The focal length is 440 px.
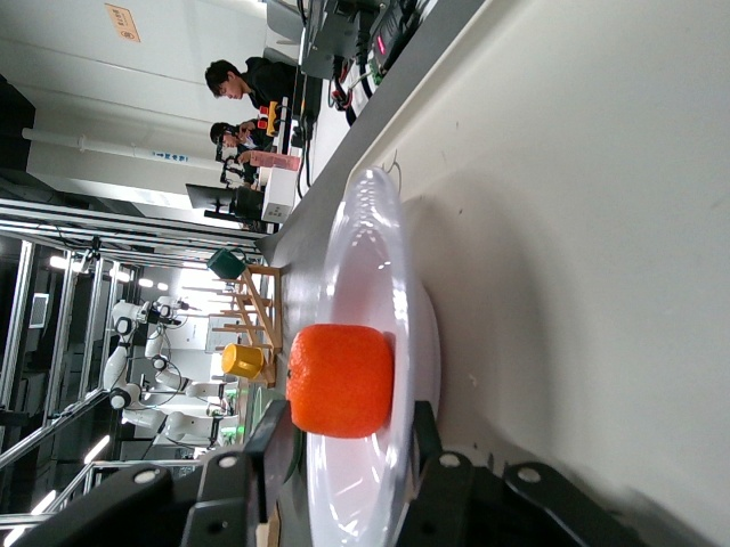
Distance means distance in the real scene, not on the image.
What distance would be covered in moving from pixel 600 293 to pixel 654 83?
5.6 centimetres

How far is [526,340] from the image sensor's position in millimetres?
146

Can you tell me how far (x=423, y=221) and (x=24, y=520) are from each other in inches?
91.58

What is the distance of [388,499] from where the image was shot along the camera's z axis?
14.3 centimetres

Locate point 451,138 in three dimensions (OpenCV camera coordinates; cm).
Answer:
(4.3, -7.2, 23.0)

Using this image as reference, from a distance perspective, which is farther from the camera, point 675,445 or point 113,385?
point 113,385

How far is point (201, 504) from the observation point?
9.2 centimetres

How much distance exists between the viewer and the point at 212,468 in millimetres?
114

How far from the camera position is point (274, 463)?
138mm

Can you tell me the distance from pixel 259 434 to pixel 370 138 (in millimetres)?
335

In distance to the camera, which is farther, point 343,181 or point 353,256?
point 343,181

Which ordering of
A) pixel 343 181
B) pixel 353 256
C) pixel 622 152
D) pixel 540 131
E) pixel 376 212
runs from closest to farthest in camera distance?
pixel 622 152 → pixel 540 131 → pixel 376 212 → pixel 353 256 → pixel 343 181

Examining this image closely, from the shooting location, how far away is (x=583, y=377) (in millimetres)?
120

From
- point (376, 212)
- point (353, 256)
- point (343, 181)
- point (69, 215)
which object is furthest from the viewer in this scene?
point (69, 215)

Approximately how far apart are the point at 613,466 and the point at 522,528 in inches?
1.08

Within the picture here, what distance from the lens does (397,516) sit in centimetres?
14.2

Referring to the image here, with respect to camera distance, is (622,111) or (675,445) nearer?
(675,445)

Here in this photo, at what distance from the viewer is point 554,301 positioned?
13.5cm

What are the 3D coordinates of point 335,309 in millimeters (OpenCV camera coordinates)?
(-23, 25, 320)

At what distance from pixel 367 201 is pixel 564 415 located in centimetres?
15.7

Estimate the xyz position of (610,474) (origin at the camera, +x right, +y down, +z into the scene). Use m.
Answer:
(0.060, 0.049, 0.108)

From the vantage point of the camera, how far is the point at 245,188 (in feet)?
4.202

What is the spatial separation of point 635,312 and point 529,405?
49mm
